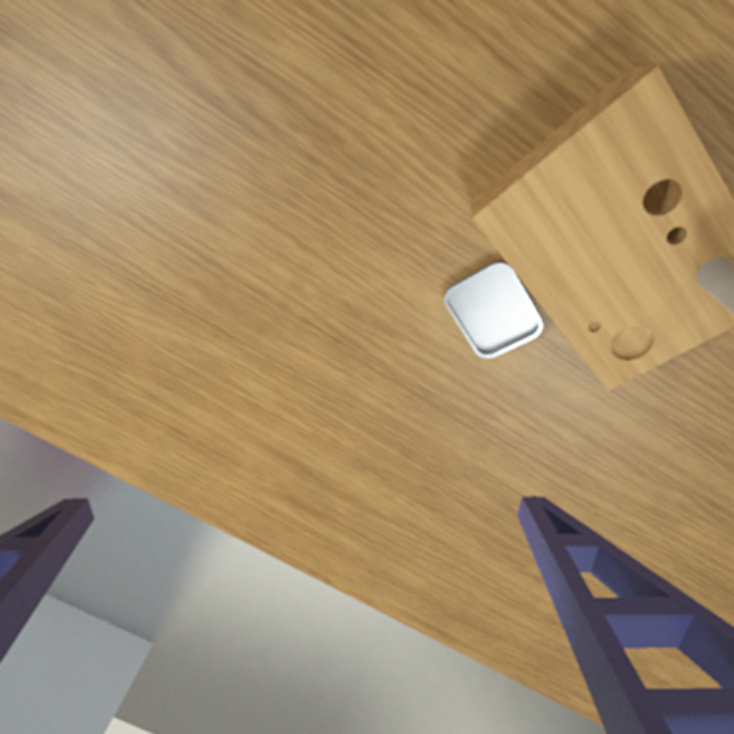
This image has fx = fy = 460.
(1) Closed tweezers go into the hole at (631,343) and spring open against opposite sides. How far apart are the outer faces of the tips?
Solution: 1.1 inches
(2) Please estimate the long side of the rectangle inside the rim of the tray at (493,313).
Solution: 2.6 inches
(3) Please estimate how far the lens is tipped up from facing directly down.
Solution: 33 degrees
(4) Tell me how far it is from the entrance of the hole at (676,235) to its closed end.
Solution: 0.7 inches
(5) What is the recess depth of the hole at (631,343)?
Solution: 0.2 inches
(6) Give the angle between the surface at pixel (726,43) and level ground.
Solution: 0 degrees
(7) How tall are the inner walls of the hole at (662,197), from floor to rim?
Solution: 0.8 inches
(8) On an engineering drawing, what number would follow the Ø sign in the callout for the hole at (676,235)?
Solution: 0.4 inches
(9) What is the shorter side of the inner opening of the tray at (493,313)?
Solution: 2.0 inches
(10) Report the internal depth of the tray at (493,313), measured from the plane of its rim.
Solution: 0.3 inches
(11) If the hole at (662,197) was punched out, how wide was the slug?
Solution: 0.8 inches
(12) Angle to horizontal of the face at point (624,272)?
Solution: 0 degrees
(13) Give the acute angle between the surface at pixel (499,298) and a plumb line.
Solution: 90 degrees
